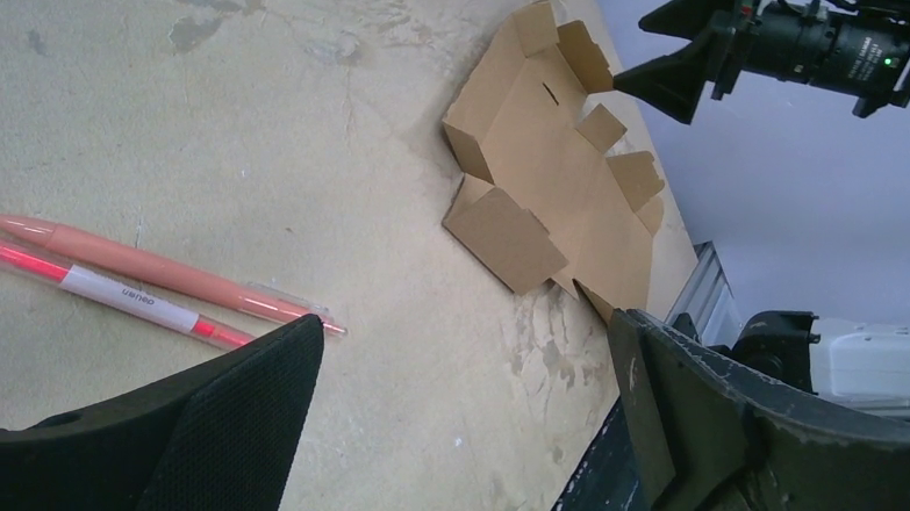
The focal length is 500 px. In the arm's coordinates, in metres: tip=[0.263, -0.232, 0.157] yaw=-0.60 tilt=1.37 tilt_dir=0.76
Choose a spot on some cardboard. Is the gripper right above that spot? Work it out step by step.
Cardboard: pixel (556, 214)
Going straight down, the gripper lands at: (262, 375)
Gap right in the picture ~ 0.240 m
Gap up in the picture ~ 0.179 m
Picture right, in the arm's axes = (cos(yaw), sin(yaw)) = (cos(-0.60), sin(-0.60)) = (0.825, -0.565)
Picture up, in the arm's axes = (-sin(yaw), cos(yaw)) = (0.565, 0.825)
Move = gap right * picture right + gap up * picture up = 0.240 * (0.825, -0.565) + 0.179 * (0.565, 0.825) = (0.299, 0.012) m
New position = tip + move = (0.263, -0.232) + (0.299, 0.012) = (0.562, -0.220) m
Distance to move = sqrt(0.299**2 + 0.012**2) = 0.299 m
Lined up (within 0.02 m)? 0.299 >= 0.02, so no
